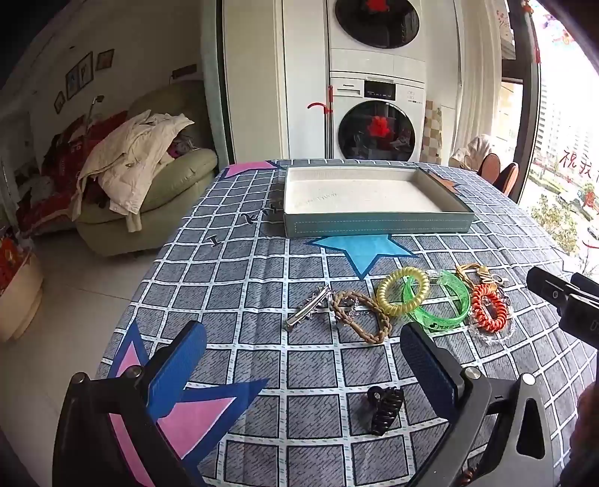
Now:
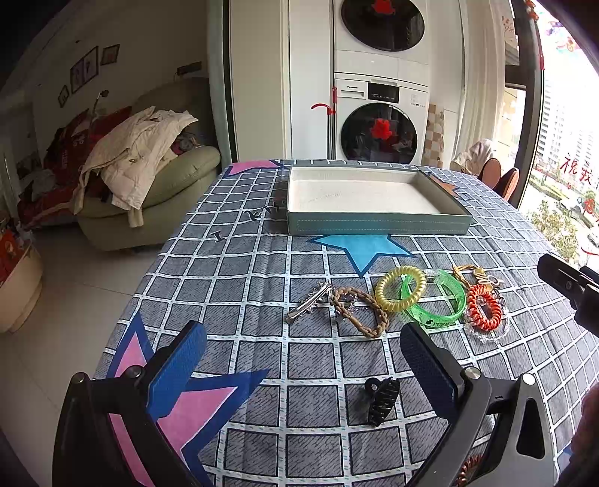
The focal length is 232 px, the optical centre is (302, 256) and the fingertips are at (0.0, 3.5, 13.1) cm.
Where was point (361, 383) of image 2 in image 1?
[363, 391]
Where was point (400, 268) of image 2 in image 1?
[402, 270]
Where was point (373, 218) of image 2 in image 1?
[373, 218]
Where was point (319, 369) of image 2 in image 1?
[319, 378]
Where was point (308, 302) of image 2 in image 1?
[307, 308]
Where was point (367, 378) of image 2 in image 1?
[369, 386]
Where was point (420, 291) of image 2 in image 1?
[423, 293]
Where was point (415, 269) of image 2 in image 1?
[417, 270]
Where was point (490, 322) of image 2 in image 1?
[496, 323]
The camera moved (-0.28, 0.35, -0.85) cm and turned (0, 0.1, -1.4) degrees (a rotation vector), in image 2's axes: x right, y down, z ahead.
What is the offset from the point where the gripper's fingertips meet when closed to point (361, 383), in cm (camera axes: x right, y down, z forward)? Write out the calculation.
Match in image 1: (363, 391)
Lens distortion: too large to triangulate
Estimated depth: about 15.7 cm
Right of the camera: about 4.6 cm
Down from the camera: about 9.9 cm
Offset = (right, down, depth) - fingertips = (4.6, 9.9, 15.7) - (0.0, 3.5, 13.1) = (4.6, 6.4, 2.6) cm
Between the fingers? no
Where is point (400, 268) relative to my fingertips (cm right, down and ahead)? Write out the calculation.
Match in image 1: (402, 270)
Lens distortion: small
With the camera's turn undone = (402, 270) rotated by (0, -0.1, 1.4) degrees = (401, 272)
Parallax in y = 272 - 268 = 4 px, too small to triangulate
Estimated depth: about 23.0 cm
Right of the camera: about 10.4 cm
Down from the camera: about 1.3 cm
Offset = (right, down, depth) - fingertips = (10.4, 1.3, 23.0) - (0.0, 3.5, 13.1) = (10.4, -2.2, 9.9) cm
Between the fingers? no
